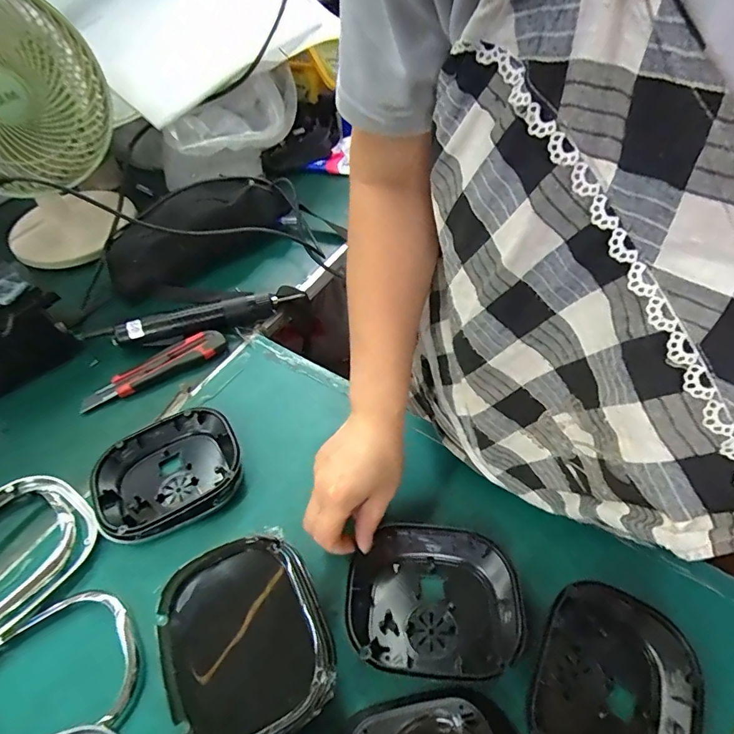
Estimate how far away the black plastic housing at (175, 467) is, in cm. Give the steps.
Edges: (93, 506), (239, 445)
True size parallel to the image plane: about 16.2 cm
Size in the image = sqrt((239 - 93)^2 + (506 - 445)^2) = 158 px
Focal length: about 460 px
Depth = focal length * true size / size in the image = 460 * 16.2 / 158 = 47.2 cm
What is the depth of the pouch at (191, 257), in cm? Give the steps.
Edges: (111, 282), (281, 194)
True size parallel to the image plane: about 27.9 cm
Size in the image = sqrt((281 - 111)^2 + (282 - 194)^2) = 191 px
Depth = focal length * true size / size in the image = 460 * 27.9 / 191 = 67.2 cm
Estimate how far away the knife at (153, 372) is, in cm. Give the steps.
Edges: (82, 402), (224, 336)
True size parallel to the image plane: about 19.3 cm
Size in the image = sqrt((224 - 82)^2 + (402 - 336)^2) = 157 px
Depth = focal length * true size / size in the image = 460 * 19.3 / 157 = 56.5 cm
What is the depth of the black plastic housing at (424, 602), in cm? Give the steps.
Edges: (345, 601), (522, 601)
True size parallel to the image plane: about 15.0 cm
Size in the image = 522 - 345 = 177 px
Depth = focal length * true size / size in the image = 460 * 15.0 / 177 = 39.0 cm
